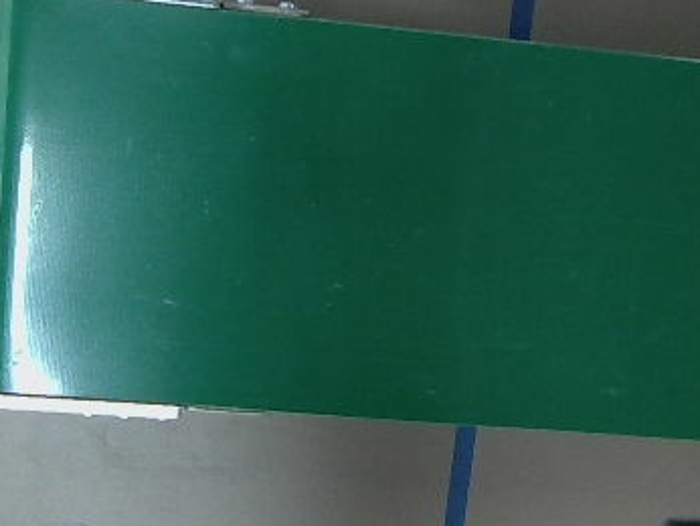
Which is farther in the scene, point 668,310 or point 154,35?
point 668,310

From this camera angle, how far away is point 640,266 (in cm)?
37.2

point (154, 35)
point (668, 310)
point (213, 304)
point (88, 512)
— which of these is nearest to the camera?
point (154, 35)

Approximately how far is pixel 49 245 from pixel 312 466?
0.569 feet

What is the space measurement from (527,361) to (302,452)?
12.7 centimetres

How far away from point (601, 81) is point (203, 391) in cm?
19.2

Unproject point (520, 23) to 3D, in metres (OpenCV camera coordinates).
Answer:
(0.076, -0.107, 0.418)

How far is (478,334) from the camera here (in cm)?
36.9

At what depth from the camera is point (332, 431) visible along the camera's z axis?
0.444 meters

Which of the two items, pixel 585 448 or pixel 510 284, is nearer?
pixel 510 284

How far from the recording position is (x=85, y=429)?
16.92 inches

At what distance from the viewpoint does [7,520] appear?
0.434m

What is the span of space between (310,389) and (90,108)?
0.444ft

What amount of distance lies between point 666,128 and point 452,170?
8.4 centimetres

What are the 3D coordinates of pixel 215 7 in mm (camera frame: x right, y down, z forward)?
(-49, -93, 332)

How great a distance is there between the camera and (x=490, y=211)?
0.361m

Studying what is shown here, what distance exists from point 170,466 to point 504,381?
0.165 metres

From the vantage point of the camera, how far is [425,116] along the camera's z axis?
0.351 meters

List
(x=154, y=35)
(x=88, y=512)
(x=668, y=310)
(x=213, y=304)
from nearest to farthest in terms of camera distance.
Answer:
(x=154, y=35) < (x=213, y=304) < (x=668, y=310) < (x=88, y=512)

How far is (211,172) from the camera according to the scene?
34.5 centimetres

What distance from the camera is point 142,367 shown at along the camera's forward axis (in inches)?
13.93

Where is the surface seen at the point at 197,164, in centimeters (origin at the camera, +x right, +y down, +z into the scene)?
(-5.7, -3.6, 34.4)

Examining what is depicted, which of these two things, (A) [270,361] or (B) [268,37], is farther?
(A) [270,361]
